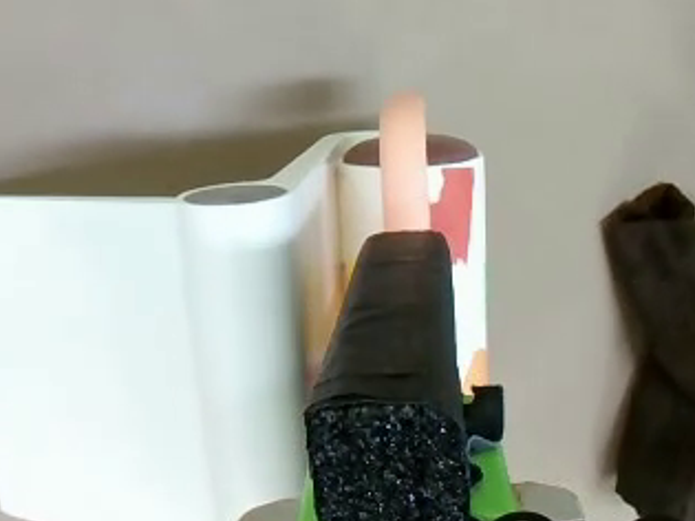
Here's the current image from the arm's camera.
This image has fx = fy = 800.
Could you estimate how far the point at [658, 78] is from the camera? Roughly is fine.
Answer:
The depth is 34 cm.
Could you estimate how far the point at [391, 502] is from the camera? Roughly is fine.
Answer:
The depth is 10 cm.
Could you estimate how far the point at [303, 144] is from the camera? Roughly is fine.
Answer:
The depth is 26 cm.
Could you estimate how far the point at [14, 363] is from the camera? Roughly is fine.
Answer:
The depth is 21 cm.
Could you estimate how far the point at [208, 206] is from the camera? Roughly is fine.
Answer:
The depth is 16 cm.
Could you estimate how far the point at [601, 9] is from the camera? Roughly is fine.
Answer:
The depth is 31 cm.
